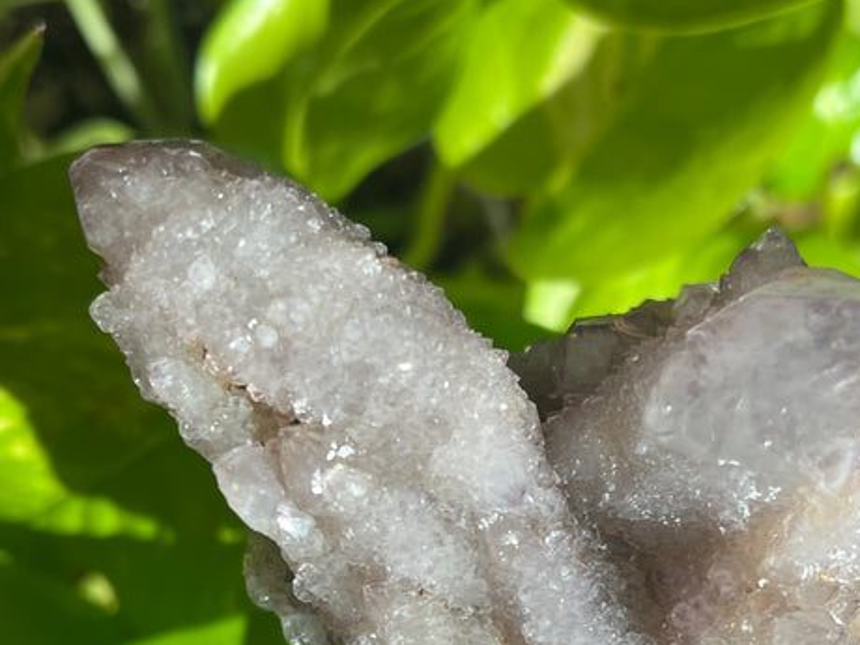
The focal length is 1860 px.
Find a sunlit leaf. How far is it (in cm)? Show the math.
Pixel: (511, 66)
Edge pixels: (442, 157), (561, 0)
Size in pixels = sqrt((561 - 442)^2 + (157 - 0)^2) = 197 px
Physical size: about 2.7 cm
Depth = focal length * physical size / size in pixels = 1860 * 2.7 / 197 = 25.5 cm
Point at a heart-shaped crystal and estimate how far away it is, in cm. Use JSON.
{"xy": [544, 516], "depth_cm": 15.7}
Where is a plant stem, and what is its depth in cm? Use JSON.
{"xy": [111, 55], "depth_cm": 31.5}
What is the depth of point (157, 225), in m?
0.155
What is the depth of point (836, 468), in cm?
15.3
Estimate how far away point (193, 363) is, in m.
0.157
